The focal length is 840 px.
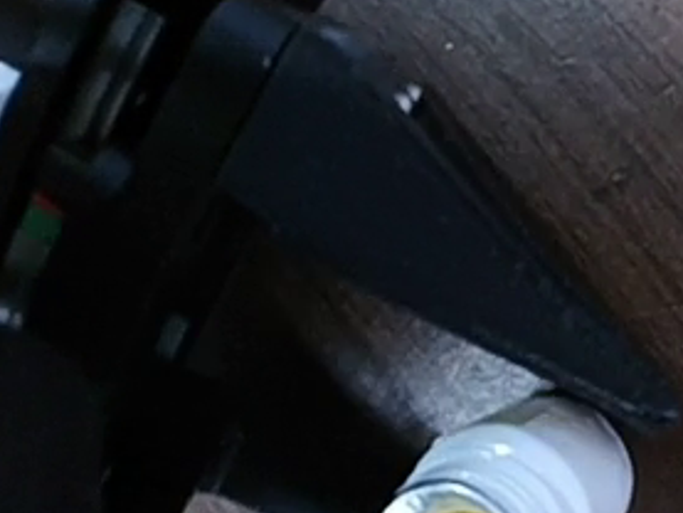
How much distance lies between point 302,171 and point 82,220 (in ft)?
0.092

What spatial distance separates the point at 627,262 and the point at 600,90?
0.099ft

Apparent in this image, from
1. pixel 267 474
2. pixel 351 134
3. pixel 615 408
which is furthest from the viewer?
pixel 267 474

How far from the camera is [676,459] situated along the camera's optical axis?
13.0 centimetres

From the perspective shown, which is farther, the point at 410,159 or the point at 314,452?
the point at 314,452

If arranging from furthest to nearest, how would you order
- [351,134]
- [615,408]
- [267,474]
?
1. [267,474]
2. [615,408]
3. [351,134]

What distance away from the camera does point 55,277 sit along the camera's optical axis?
0.102 metres

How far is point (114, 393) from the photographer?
4.25 inches

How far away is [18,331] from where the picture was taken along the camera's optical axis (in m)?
0.095

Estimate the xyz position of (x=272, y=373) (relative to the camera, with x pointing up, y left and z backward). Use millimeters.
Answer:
(-24, 14, -172)

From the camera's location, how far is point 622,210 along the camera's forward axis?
0.136 meters

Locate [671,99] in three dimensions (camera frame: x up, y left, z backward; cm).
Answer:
(2.7, -5.4, -13.1)

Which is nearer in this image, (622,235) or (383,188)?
(383,188)

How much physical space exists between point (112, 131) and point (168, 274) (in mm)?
19

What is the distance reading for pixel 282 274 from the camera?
0.171 meters

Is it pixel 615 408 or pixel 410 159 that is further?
pixel 615 408

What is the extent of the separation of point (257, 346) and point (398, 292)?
0.076 metres

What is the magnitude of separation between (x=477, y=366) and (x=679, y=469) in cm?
4.1

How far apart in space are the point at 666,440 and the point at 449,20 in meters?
0.085

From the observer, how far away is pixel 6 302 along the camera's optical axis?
105 millimetres

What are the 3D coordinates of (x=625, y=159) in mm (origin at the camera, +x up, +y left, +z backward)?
(17, -47, -135)

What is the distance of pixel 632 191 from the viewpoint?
5.30 inches

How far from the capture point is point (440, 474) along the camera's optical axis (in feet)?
0.350
